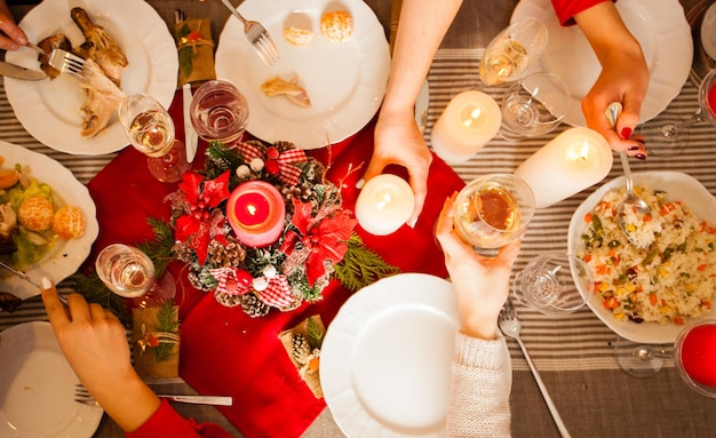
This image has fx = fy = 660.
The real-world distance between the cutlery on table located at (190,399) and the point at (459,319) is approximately 34.5 cm.
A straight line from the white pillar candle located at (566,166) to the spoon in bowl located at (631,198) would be 11.5 cm long.
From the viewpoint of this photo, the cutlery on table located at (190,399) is 80.6 cm away.
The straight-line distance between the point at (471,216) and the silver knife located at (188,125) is 37.7 cm.
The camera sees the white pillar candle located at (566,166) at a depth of 80.6 cm.
